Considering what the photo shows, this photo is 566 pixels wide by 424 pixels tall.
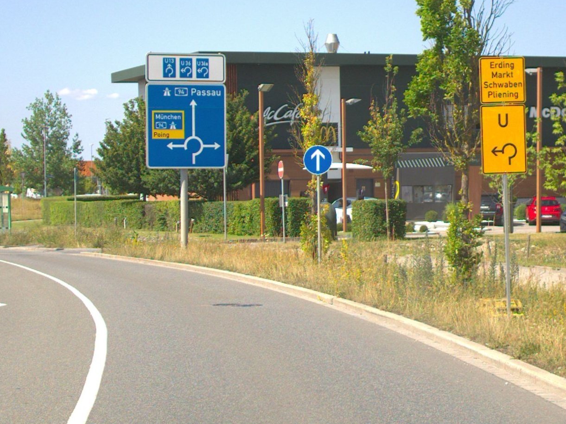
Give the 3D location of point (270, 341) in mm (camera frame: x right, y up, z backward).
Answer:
(-135, -1459, -17980)

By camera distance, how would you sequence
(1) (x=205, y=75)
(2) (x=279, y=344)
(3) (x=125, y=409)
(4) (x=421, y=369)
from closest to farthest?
(3) (x=125, y=409), (4) (x=421, y=369), (2) (x=279, y=344), (1) (x=205, y=75)

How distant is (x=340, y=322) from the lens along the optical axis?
20945 millimetres

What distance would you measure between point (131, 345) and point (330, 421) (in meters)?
6.42

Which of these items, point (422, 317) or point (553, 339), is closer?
point (553, 339)

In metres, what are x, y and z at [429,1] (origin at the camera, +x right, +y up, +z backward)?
(2.06, 2.95, -22.40)

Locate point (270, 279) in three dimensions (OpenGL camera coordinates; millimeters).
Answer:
(-257, -1346, -31879)

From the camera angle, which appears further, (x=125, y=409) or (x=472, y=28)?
(x=472, y=28)

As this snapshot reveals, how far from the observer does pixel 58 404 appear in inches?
474

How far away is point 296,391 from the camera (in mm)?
13082

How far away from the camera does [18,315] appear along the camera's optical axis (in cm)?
2214

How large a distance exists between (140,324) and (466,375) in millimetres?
6946

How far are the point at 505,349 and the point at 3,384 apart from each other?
508 centimetres

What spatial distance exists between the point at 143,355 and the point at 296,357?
5.12ft

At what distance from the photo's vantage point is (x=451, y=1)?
72.5ft

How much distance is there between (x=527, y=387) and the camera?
13.5 m

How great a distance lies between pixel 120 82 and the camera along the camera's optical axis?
4853cm

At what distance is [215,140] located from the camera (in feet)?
161

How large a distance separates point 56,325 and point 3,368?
17.7 feet

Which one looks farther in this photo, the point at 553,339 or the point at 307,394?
the point at 553,339

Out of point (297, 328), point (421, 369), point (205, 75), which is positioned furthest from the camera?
point (205, 75)

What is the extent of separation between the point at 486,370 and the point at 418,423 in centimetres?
365

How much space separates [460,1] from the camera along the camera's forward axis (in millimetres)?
22419
